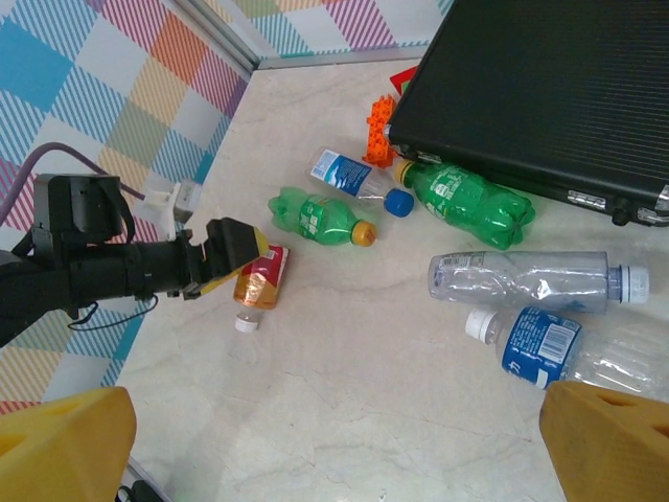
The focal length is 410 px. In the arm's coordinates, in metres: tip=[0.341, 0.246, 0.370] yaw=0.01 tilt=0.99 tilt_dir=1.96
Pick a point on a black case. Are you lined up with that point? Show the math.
Black case: at (544, 94)
Where the gripper would land, going straight down: (526, 431)
Error right in the image ~ 0.083 m
Error up in the image ~ 0.299 m
Image right, in the arm's axes = (cos(yaw), sin(yaw)) = (cos(0.01), sin(0.01)) = (1.000, 0.010)
Image up, in the arm's axes = (-sin(yaw), cos(yaw)) = (-0.010, 1.000)
Move = error right * image right + error up * image up = 0.083 * (1.000, 0.010) + 0.299 * (-0.010, 1.000) = (0.080, 0.300) m
New position = tip + move = (0.341, 0.246) + (0.080, 0.300) = (0.421, 0.546) m
Length of the move = sqrt(0.080**2 + 0.300**2) = 0.310 m
Lined up (within 0.02 m)? 0.310 >= 0.02, so no
